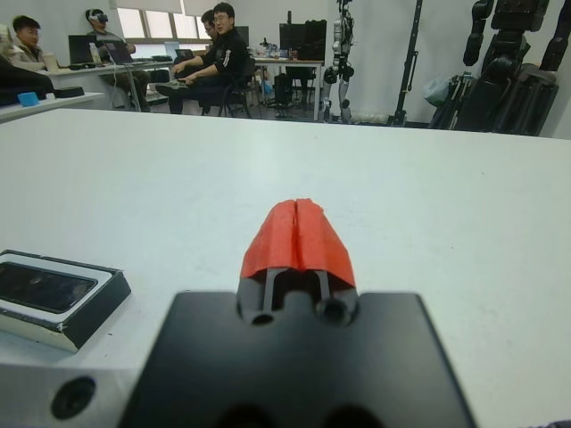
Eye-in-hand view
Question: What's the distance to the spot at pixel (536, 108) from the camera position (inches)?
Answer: Looks like 72.8 in.

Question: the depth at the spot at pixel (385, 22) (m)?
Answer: The spot at pixel (385, 22) sits about 2.351 m away.

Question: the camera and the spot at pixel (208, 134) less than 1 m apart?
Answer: yes

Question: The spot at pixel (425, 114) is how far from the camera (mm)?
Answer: 2600 mm.

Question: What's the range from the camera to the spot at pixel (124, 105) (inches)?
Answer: Roughly 111.5 in from the viewpoint.

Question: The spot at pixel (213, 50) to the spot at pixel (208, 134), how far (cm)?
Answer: Roughly 230.4 cm.

